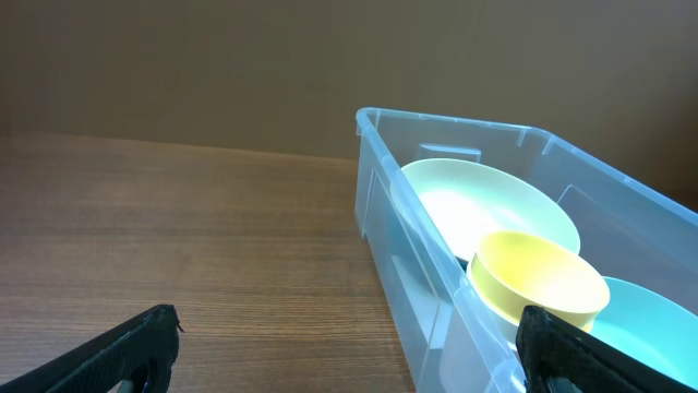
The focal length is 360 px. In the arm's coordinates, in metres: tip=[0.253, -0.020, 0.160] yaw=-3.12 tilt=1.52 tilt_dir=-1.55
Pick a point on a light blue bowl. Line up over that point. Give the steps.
Light blue bowl: at (646, 325)
Going straight down, the gripper lands: below the picture
Error right in the picture ≈ 0.284 m
Error up in the picture ≈ 0.149 m
Picture right, in the arm's axes = (cos(yaw), sin(yaw)) = (cos(-3.12), sin(-3.12)) = (-1.000, -0.022)
Picture up, in the arm's axes = (-sin(yaw), cos(yaw)) = (0.022, -1.000)
Move = error right × picture right + error up × picture up = 0.284 × (-1.000, -0.022) + 0.149 × (0.022, -1.000) = (-0.281, -0.155) m
Goal = tip + move = (0.253, -0.020) + (-0.281, -0.155) = (-0.028, -0.175) m
Distance to move = √((-0.281)² + (-0.155)²) = 0.321 m
Lined up to begin with (within 0.02 m)? 0.321 ≥ 0.02, so no
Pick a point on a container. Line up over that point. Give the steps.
Container: at (636, 227)
Going straight down, the gripper lands: below the picture
Error right in the picture ≈ 0.306 m
Error up in the picture ≈ 0.230 m
Picture right, in the arm's axes = (cos(yaw), sin(yaw)) = (cos(-3.12), sin(-3.12)) = (-1.000, -0.022)
Picture up, in the arm's axes = (-sin(yaw), cos(yaw)) = (0.022, -1.000)
Move = error right × picture right + error up × picture up = 0.306 × (-1.000, -0.022) + 0.230 × (0.022, -1.000) = (-0.301, -0.237) m
Goal = tip + move = (0.253, -0.020) + (-0.301, -0.237) = (-0.048, -0.257) m
Distance to move = √((-0.301)² + (-0.237)²) = 0.383 m
Lined up to begin with (within 0.02 m)? 0.383 ≥ 0.02, so no
